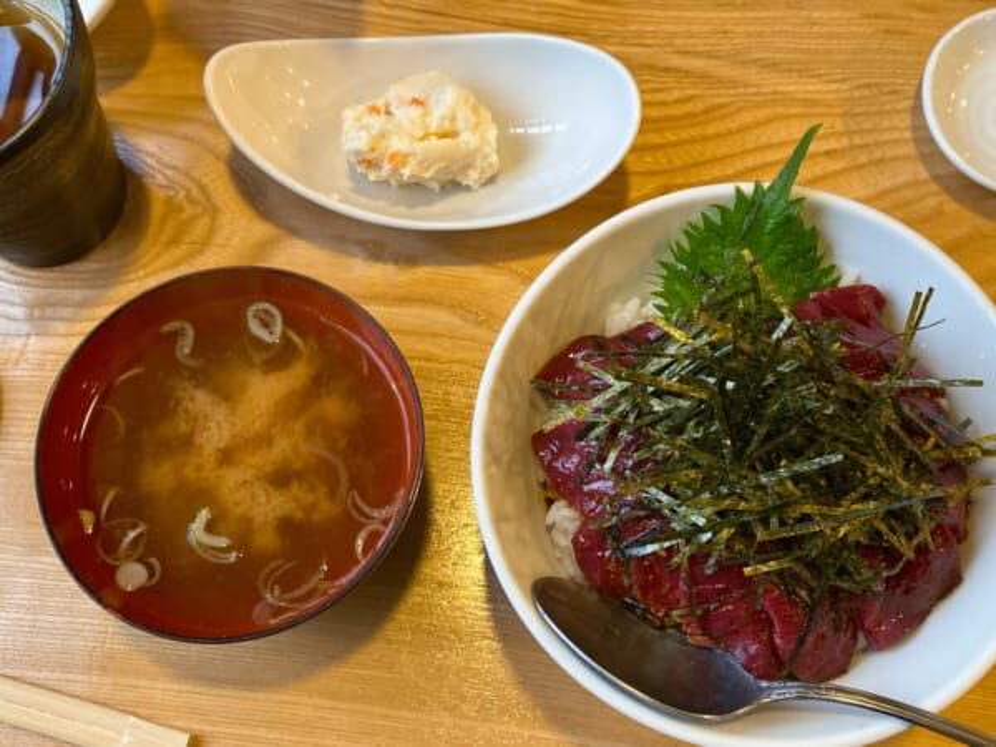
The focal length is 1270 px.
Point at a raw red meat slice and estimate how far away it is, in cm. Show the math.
Position in the image: (912, 591)
Edges: (867, 639), (956, 541)
Apparent size = sqrt((956 - 867)^2 + (639 - 541)^2) = 132 px
Physical size: about 3.6 cm
Depth = focal length * physical size / apparent size = 1270 * 3.6 / 132 = 34.6 cm
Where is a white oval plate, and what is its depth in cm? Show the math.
Position in the image: (500, 70)
Edges: (211, 107), (636, 130)
Apparent size = sqrt((636 - 211)^2 + (130 - 107)^2) = 426 px
Physical size: about 14.9 cm
Depth = focal length * physical size / apparent size = 1270 * 14.9 / 426 = 44.4 cm
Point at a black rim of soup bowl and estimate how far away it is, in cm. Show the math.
Position in the image: (92, 389)
Edges: (35, 462), (420, 412)
Apparent size = sqrt((420 - 35)^2 + (462 - 412)^2) = 388 px
Physical size: about 11.4 cm
Depth = focal length * physical size / apparent size = 1270 * 11.4 / 388 = 37.3 cm
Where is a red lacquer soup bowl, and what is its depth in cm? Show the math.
Position in the image: (228, 454)
Edges: (62, 556), (397, 351)
Apparent size = sqrt((397 - 62)^2 + (556 - 351)^2) = 393 px
Physical size: about 11.7 cm
Depth = focal length * physical size / apparent size = 1270 * 11.7 / 393 = 37.8 cm
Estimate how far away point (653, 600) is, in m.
0.347
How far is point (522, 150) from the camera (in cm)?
44.8
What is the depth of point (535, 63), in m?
0.451
